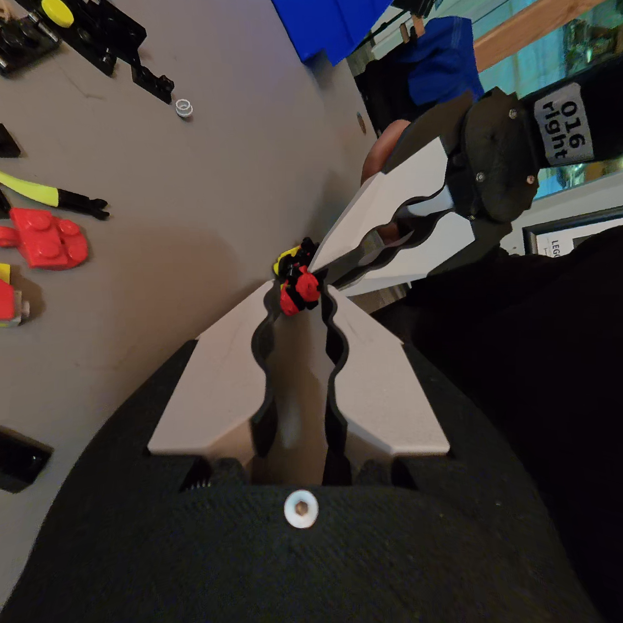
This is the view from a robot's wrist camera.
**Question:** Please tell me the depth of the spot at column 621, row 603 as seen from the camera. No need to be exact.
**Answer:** 13 centimeters

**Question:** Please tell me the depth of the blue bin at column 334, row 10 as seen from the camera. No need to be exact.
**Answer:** 26 centimeters

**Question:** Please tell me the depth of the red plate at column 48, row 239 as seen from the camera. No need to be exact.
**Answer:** 8 centimeters

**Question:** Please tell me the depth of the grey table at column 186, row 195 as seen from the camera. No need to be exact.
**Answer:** 13 centimeters

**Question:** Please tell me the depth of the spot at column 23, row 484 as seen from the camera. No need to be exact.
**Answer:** 7 centimeters

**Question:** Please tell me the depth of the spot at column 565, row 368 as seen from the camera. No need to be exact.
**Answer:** 20 centimeters

